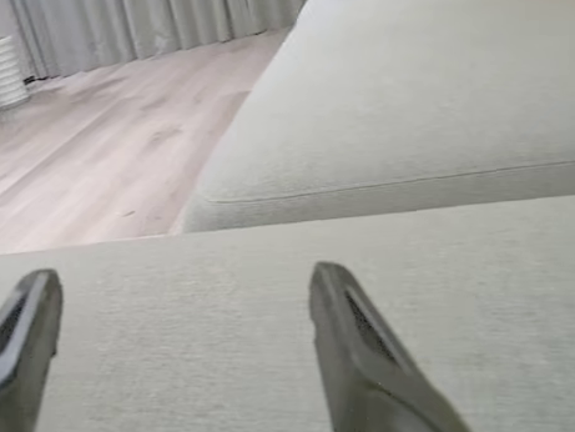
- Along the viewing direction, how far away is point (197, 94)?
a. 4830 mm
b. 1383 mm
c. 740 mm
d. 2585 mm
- d. 2585 mm
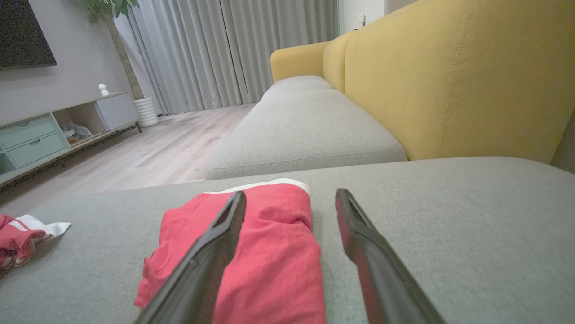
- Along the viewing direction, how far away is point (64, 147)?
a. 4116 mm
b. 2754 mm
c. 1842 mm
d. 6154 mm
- c. 1842 mm
